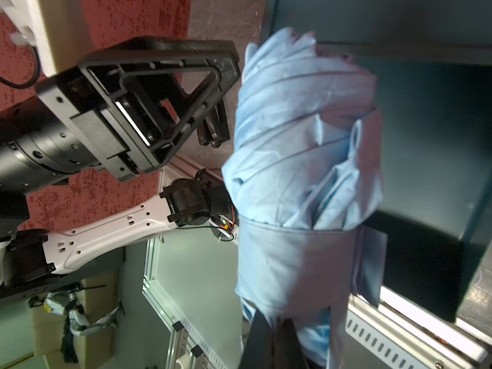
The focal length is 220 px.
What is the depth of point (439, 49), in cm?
11.8
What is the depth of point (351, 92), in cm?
7.5
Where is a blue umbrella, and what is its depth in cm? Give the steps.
Position in the image: (302, 174)
Edge pixels: (234, 204), (382, 198)
Size in pixels = √((382 - 234)² + (204 - 198)²) = 148 px
True size ≈ 5.6 cm
Depth = focal length × true size / size in pixels = 220 × 5.6 / 148 = 8.3 cm
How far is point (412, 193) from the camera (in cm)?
19.7
